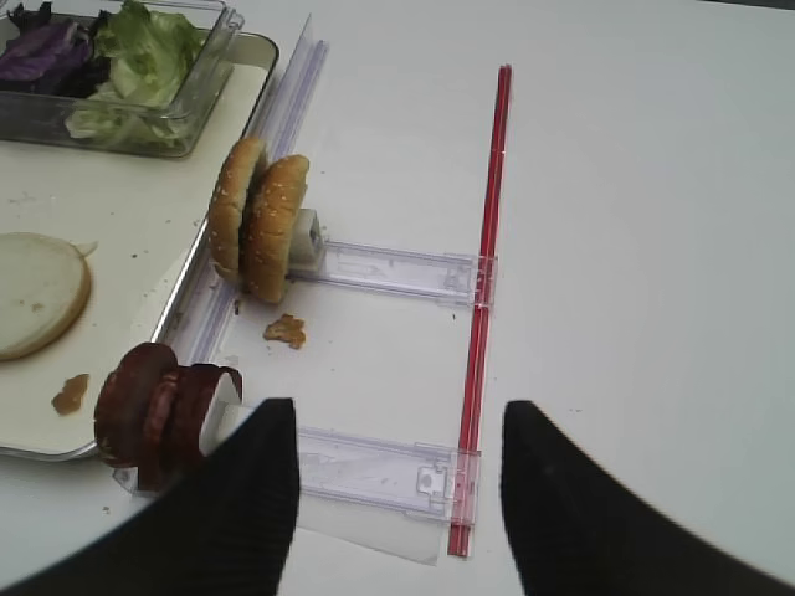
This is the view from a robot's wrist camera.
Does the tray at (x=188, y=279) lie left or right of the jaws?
left
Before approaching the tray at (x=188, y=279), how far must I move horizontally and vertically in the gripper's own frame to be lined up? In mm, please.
left 133 mm, down 68 mm
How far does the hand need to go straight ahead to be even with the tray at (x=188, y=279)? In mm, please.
roughly 261 mm
